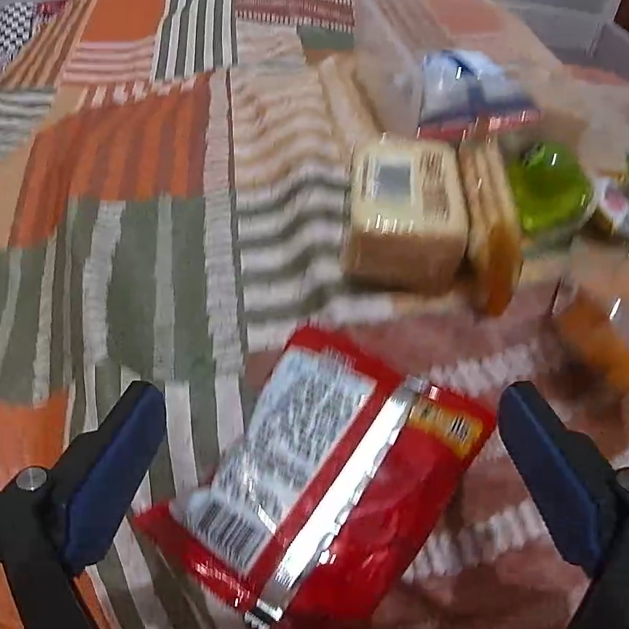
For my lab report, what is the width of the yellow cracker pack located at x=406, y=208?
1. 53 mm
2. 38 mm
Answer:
1. 53 mm
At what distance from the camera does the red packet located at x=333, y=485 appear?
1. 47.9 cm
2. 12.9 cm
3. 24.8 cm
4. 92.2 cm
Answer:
2. 12.9 cm
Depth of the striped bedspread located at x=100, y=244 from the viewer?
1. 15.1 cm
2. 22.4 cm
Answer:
2. 22.4 cm
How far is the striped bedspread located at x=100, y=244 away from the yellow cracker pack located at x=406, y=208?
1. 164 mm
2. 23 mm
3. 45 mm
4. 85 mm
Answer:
1. 164 mm
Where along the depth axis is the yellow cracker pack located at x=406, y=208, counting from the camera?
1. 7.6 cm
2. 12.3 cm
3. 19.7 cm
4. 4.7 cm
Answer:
3. 19.7 cm
